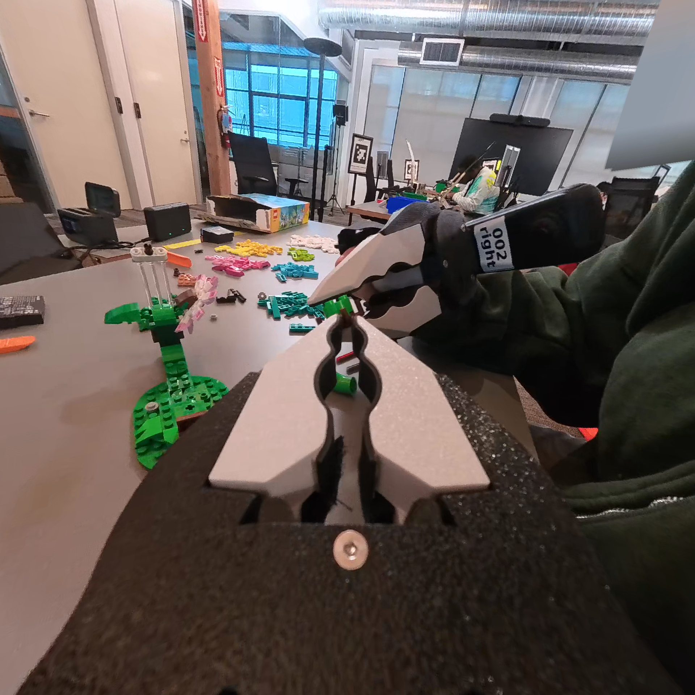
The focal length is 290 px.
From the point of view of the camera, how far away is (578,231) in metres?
0.173

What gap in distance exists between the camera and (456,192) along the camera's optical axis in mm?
3069

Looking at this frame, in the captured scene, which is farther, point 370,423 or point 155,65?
point 155,65

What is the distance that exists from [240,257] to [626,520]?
0.593 metres

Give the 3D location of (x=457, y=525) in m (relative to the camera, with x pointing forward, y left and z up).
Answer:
(0.057, -0.021, -0.035)

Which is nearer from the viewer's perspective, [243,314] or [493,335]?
[493,335]

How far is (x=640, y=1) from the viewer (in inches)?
124.55

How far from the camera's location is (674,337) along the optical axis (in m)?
0.193

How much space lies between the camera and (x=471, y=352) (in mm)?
323

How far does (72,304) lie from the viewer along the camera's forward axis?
0.323 meters

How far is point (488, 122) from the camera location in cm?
457.8

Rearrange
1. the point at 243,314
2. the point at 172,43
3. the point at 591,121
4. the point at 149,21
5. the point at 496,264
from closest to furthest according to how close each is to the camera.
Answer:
the point at 496,264 → the point at 243,314 → the point at 149,21 → the point at 172,43 → the point at 591,121

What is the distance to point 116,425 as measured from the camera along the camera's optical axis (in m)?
0.197

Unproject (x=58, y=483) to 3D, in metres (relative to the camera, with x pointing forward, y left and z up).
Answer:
(0.160, 0.158, -0.074)

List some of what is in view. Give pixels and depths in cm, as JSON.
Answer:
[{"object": "desk", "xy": [75, 376], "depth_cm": 23.0}]

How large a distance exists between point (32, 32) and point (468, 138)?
5.281 meters

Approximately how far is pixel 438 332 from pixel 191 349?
0.244 metres

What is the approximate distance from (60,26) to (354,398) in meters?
4.945
